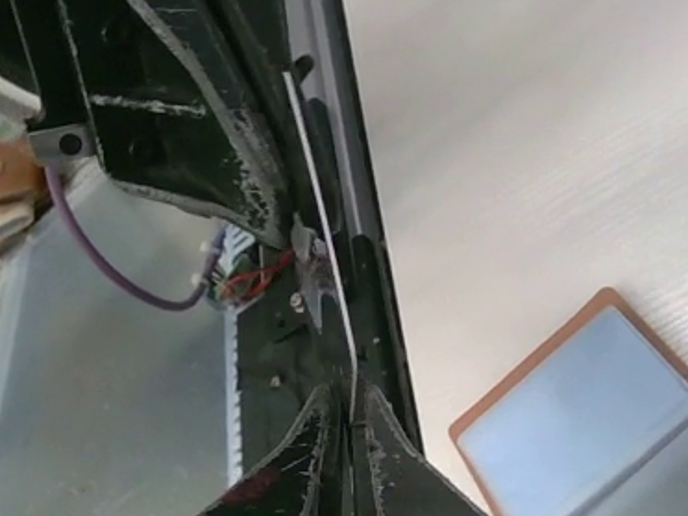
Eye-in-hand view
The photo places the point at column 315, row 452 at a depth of 10.3 centimetres.
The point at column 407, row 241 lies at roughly 43.7 centimetres from the camera.
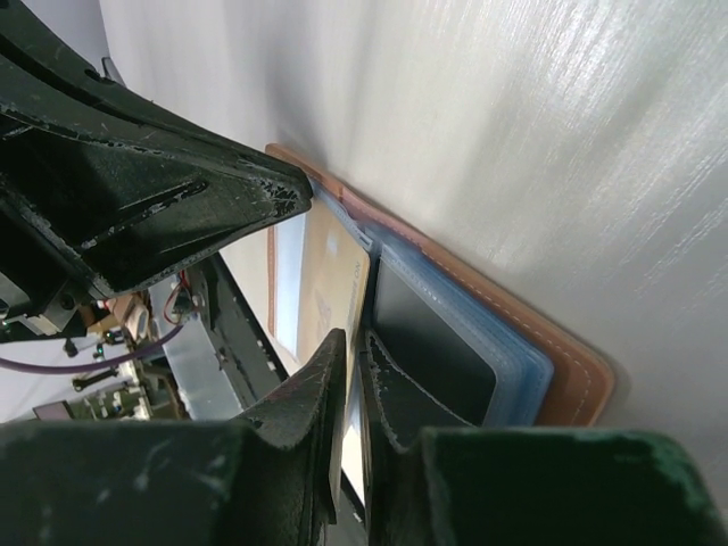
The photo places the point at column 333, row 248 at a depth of 15.6 centimetres.
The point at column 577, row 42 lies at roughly 7.7 centimetres from the camera.
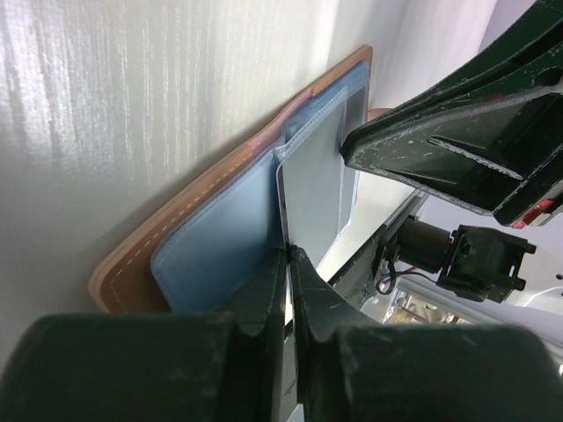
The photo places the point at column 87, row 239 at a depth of 7.3 centimetres.
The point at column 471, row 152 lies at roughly 15.3 centimetres from the camera.
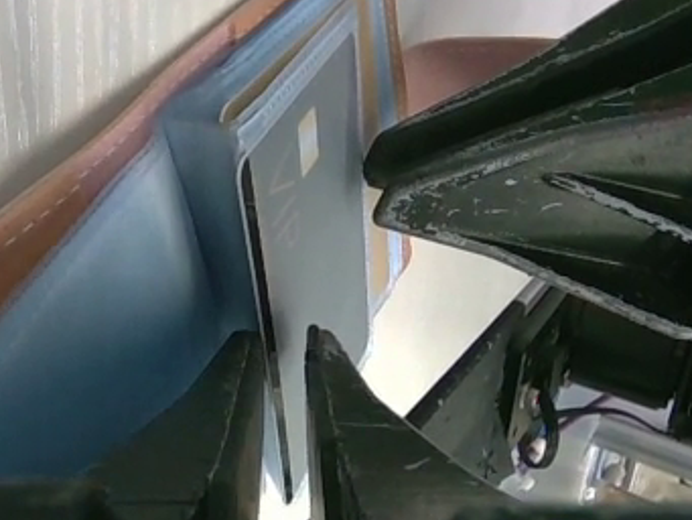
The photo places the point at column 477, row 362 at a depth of 35.2 centimetres.
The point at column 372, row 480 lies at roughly 8.0 centimetres from the camera.
